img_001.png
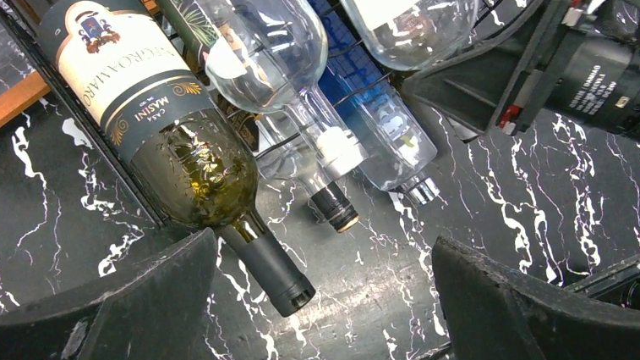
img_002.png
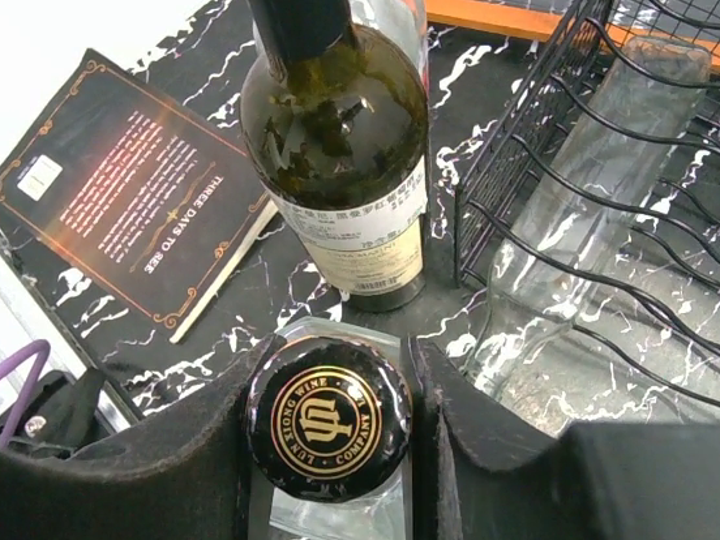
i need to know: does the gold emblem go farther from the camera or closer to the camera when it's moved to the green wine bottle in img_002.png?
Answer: Farther.
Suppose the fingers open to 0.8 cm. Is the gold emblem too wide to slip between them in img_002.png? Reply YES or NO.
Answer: YES.
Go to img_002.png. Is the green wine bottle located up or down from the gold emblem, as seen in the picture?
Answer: Up.
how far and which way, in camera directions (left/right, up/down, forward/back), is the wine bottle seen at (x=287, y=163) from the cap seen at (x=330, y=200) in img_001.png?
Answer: Left 4.1 cm, up 3.5 cm and back 0.9 cm.
